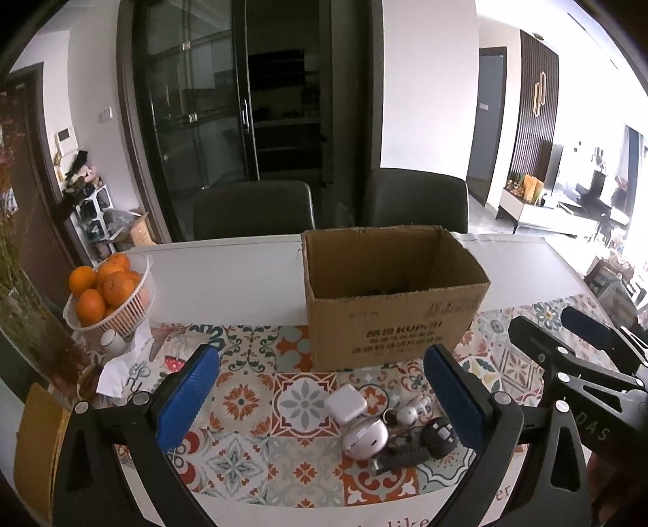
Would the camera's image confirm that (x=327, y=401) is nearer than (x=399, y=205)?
Yes

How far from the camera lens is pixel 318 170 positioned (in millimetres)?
2581

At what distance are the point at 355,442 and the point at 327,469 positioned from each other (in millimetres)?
54

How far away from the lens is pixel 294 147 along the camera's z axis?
246.1cm

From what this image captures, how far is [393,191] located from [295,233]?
36.0 cm

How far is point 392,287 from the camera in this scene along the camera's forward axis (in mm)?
441

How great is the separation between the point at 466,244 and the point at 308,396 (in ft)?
1.86

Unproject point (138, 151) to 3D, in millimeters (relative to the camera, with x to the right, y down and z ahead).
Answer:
(-1187, -809, 1140)

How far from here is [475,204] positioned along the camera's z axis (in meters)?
2.61

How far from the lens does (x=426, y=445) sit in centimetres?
23.8

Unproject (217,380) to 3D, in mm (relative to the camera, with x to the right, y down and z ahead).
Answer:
(-161, 163, 339)

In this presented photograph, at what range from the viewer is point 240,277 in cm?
52.4

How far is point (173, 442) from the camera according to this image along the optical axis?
0.198ft

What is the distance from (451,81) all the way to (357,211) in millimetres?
1128

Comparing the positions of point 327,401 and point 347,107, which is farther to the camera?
point 347,107

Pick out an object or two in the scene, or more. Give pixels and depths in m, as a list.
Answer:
- open cardboard box (388,300): 0.257 m
- black round plug (439,436): 0.240 m
- dark ridged bar (399,462): 0.221 m
- white square adapter (344,405): 0.285 m
- patterned tablecloth (242,405): 0.310 m
- white oval case (364,437): 0.250 m

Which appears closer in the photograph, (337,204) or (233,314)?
(233,314)

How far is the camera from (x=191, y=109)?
43.66 inches
